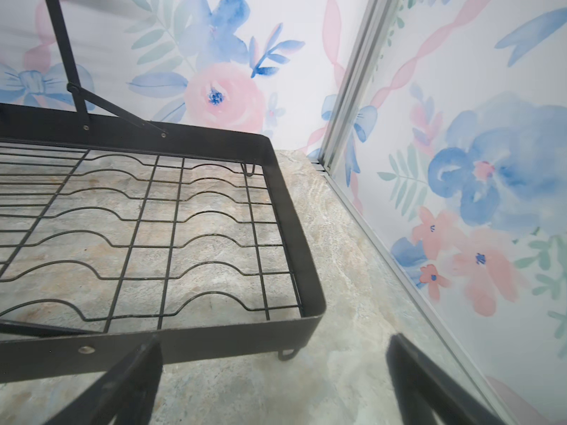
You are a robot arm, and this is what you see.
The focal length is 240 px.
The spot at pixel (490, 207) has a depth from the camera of 0.287 m.
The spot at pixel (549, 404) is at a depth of 0.249 m.
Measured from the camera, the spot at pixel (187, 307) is 0.226 m away.
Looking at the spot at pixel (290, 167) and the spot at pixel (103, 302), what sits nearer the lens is the spot at pixel (103, 302).
